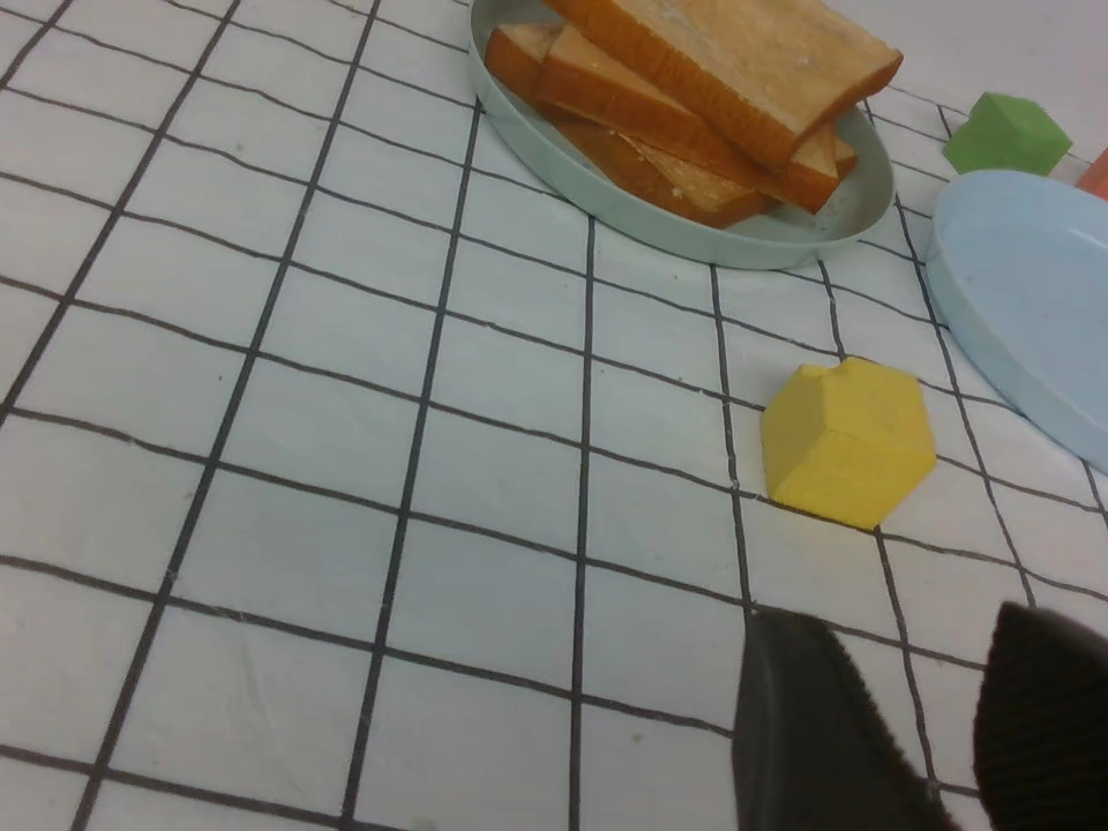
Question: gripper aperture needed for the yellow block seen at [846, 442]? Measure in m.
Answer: 0.050 metres.

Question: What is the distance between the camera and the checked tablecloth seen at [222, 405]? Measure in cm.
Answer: 25.0 centimetres.

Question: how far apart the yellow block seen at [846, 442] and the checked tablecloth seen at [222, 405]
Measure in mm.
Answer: 164 millimetres.

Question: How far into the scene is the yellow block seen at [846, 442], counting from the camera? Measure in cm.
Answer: 28.2 centimetres.

